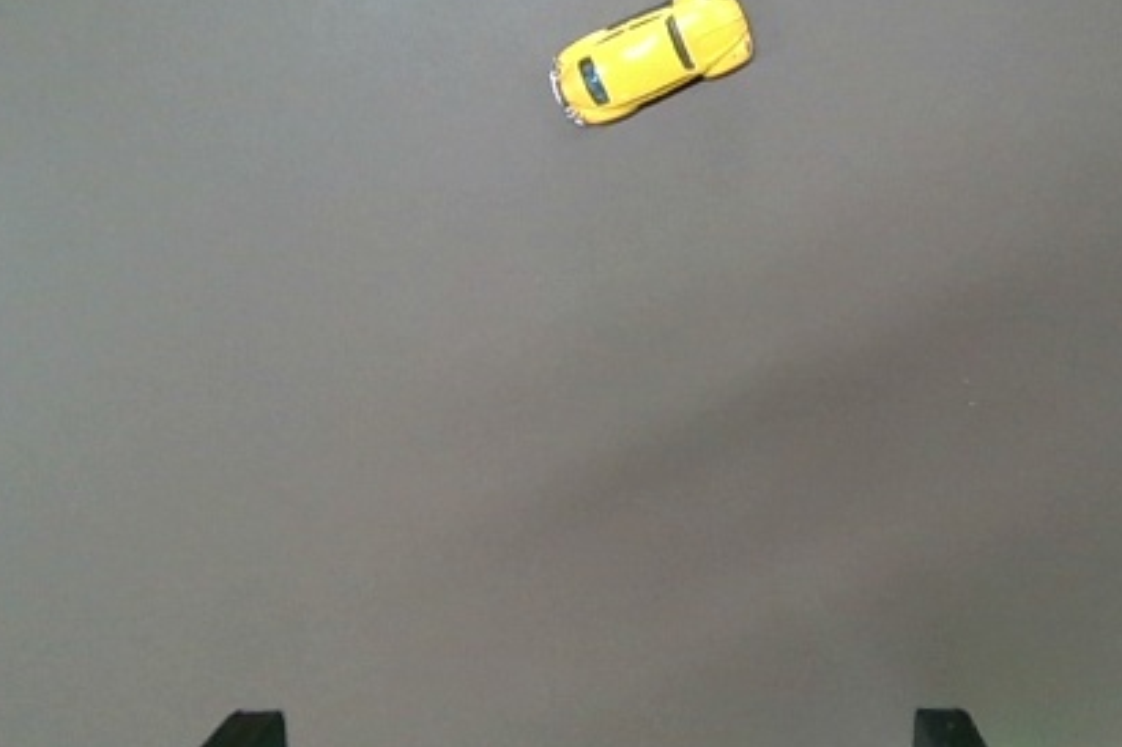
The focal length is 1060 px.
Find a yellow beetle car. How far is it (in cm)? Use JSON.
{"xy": [690, 39], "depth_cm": 56.2}
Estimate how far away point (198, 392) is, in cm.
63.4
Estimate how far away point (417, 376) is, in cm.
63.3
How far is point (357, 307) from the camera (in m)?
0.621
